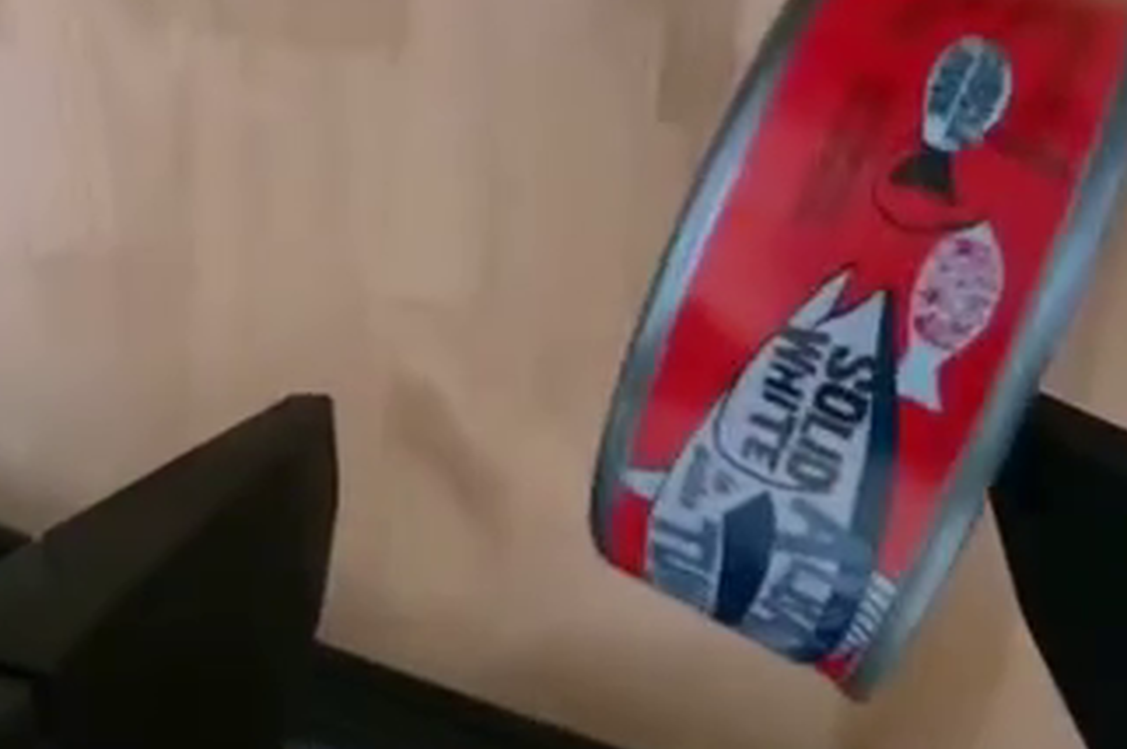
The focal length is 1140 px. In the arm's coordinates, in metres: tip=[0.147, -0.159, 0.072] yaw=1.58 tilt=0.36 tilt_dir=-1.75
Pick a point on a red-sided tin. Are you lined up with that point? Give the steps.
Red-sided tin: at (873, 267)
Where the gripper would land: (648, 456)
Error right in the image ~ 0.019 m
Error up in the image ~ 0.021 m
Image right, in the arm's axes = (cos(yaw), sin(yaw)) = (cos(1.58), sin(1.58)) = (-0.009, 1.000)
Image up, in the arm's axes = (-sin(yaw), cos(yaw)) = (-1.000, -0.009)
Move = error right * image right + error up * image up = 0.019 * (-0.009, 1.000) + 0.021 * (-1.000, -0.009) = (-0.021, 0.019) m
Target = tip + move = (0.147, -0.159) + (-0.021, 0.019) = (0.126, -0.140) m
Length of the move = sqrt((-0.021)**2 + 0.019**2) = 0.028 m
Lined up (within 0.02 m)? 0.028 >= 0.02, so no
